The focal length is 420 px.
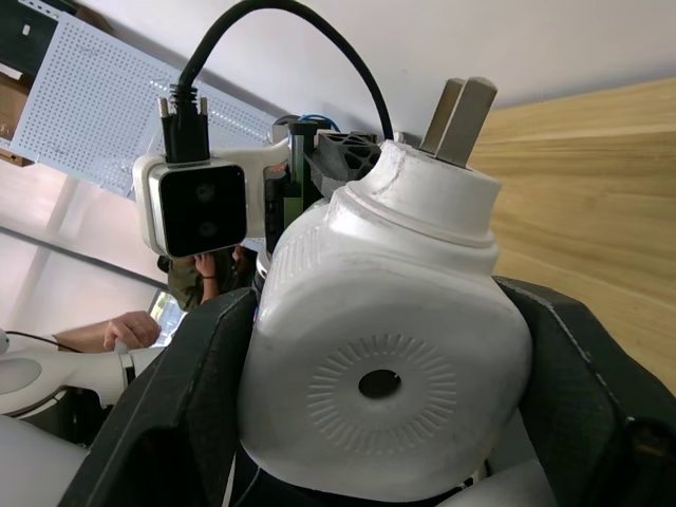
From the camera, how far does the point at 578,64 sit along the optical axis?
1.444ft

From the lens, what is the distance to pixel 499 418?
0.08 metres

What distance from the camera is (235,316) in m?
0.08

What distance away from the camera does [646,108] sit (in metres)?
0.37

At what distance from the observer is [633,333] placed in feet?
0.97

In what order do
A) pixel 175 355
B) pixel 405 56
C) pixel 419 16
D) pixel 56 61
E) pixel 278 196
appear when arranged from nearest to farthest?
pixel 175 355
pixel 278 196
pixel 419 16
pixel 405 56
pixel 56 61

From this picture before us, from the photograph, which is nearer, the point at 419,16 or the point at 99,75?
the point at 419,16

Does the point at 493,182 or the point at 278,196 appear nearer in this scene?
the point at 493,182

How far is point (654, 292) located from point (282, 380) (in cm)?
32.1

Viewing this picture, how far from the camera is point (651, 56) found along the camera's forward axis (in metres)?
0.38

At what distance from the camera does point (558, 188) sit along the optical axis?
1.380 ft

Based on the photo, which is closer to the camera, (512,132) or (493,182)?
(493,182)

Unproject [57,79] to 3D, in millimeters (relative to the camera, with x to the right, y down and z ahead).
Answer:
(-859, -530, 1230)

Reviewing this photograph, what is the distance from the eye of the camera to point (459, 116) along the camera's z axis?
76mm

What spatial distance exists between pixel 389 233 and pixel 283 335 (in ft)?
0.09

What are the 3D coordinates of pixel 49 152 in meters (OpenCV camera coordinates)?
(-0.930, -0.324, 1.295)

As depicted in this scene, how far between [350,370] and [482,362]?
0.081ft

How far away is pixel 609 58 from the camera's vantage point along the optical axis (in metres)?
0.41

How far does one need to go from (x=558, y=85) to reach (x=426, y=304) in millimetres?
537

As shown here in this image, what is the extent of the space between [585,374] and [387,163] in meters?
0.05

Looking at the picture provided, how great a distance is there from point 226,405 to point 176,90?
156mm

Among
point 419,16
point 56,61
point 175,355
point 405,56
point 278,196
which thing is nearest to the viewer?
point 175,355

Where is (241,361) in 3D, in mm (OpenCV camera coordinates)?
(-20, 22, 84)
